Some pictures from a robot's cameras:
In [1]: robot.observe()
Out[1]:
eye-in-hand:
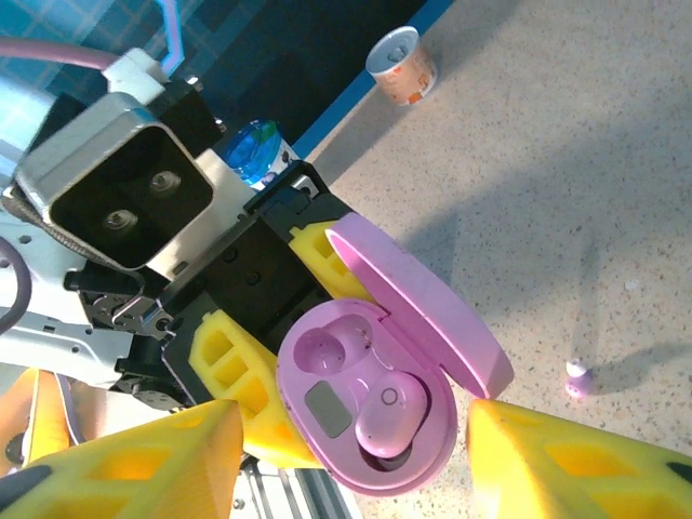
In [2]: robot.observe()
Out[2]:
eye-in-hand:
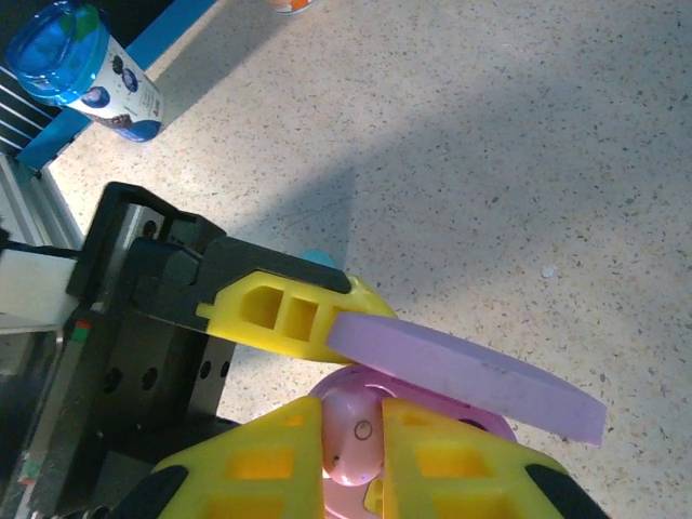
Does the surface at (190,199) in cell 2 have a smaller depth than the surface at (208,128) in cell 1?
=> nope
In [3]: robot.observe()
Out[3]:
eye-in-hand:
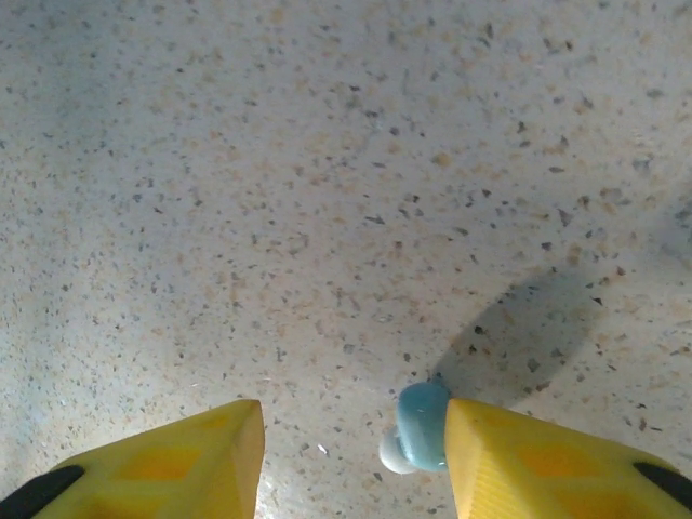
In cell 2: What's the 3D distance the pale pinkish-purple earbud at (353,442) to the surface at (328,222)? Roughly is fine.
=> 11 in
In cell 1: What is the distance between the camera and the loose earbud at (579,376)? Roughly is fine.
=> 11 in
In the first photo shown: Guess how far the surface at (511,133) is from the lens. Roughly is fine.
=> 17 in
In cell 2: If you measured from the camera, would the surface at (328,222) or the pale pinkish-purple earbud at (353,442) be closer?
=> the pale pinkish-purple earbud at (353,442)
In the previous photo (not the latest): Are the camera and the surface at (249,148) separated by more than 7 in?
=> yep
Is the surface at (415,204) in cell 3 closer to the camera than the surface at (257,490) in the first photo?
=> yep
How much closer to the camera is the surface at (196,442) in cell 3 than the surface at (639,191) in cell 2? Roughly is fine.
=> 8 in
